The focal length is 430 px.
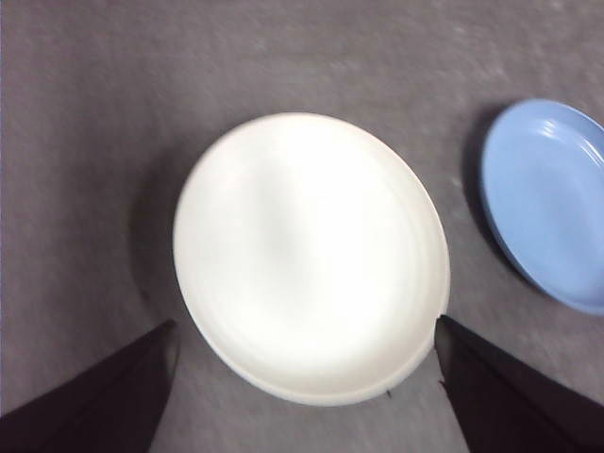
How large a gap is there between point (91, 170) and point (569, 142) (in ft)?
1.450

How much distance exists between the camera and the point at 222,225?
1.004 feet

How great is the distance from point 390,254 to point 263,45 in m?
0.207

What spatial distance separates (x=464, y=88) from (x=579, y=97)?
0.508 feet

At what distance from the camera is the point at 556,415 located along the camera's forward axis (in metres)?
0.073

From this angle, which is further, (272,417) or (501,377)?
(272,417)

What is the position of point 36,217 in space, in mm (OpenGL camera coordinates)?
(-175, 6, -276)

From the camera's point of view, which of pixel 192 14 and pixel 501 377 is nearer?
pixel 501 377

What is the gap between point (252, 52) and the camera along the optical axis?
0.364m

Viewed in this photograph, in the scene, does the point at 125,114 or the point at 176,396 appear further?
the point at 125,114

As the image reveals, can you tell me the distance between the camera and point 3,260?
263mm

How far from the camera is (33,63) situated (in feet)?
0.998

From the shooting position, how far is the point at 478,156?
0.406m

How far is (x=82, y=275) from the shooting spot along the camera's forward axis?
27.4cm

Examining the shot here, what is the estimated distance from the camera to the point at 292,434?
28.5 cm

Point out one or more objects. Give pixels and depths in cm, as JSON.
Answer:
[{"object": "blue plate", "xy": [552, 202], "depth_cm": 41.1}, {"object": "white plate", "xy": [311, 256], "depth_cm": 32.3}]

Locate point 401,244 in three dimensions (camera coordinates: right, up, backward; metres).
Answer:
(0.073, -0.014, -0.339)

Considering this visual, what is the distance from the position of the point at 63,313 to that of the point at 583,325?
1.360 feet
